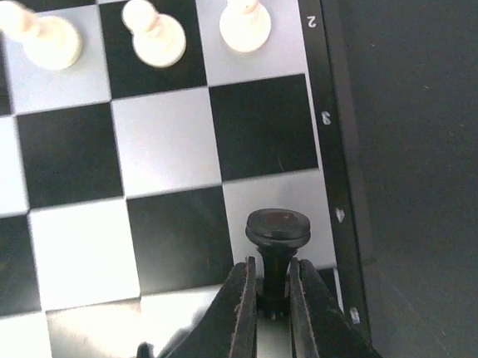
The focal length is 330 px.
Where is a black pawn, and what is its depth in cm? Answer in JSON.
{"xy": [279, 231], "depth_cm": 8.4}
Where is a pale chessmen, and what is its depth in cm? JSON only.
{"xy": [160, 39], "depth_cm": 9.5}
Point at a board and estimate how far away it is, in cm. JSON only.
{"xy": [139, 166], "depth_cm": 10.4}
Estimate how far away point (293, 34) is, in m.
0.105
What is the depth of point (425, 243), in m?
0.121
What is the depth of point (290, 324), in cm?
10.3
